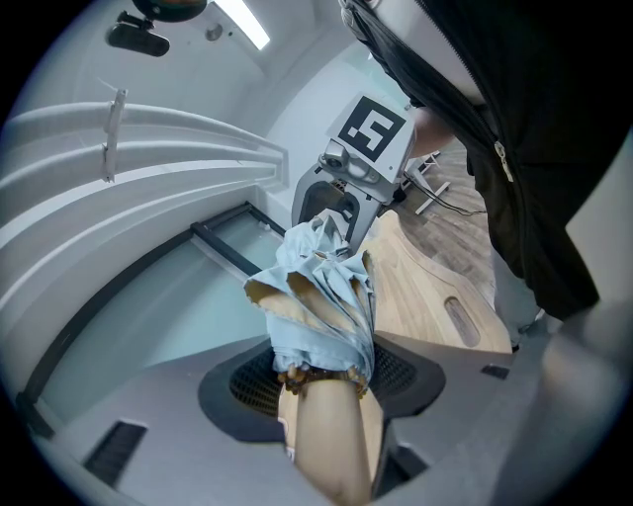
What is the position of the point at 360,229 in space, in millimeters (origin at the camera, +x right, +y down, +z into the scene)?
(54, -33, 186)

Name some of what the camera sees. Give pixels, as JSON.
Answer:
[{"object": "tan handle", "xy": [326, 435]}]

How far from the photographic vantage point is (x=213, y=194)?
1.085 m

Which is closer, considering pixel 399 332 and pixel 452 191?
pixel 399 332

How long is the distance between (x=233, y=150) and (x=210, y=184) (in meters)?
0.398

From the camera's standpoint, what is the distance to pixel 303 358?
68 millimetres

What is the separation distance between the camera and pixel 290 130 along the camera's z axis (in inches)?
82.14

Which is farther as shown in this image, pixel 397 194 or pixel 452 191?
pixel 397 194

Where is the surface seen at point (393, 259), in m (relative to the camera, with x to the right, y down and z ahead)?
(0.277, 0.016, 0.521)

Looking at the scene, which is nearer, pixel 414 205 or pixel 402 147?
pixel 402 147

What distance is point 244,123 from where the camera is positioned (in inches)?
79.82

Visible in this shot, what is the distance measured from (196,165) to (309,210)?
1.413 meters

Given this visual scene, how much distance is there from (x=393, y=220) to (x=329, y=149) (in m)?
0.644

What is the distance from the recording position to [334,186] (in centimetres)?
19.6

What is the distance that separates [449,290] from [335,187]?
34.3 cm

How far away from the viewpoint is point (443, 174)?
5.274 ft

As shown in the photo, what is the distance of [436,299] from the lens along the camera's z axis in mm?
295

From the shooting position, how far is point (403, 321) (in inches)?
13.35
